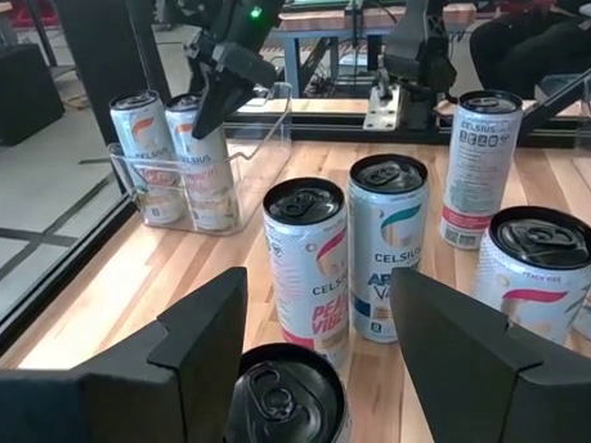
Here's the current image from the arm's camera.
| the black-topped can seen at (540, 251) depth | 21.7 centimeters. |
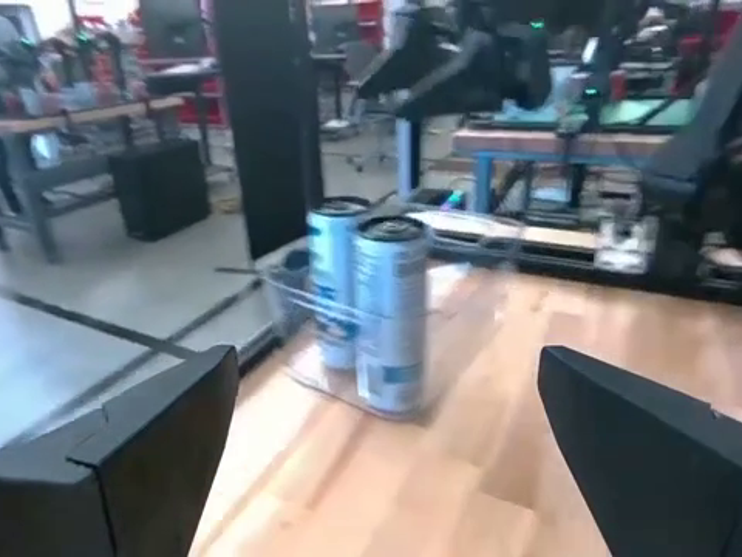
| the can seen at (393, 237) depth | 36.4 centimeters. |
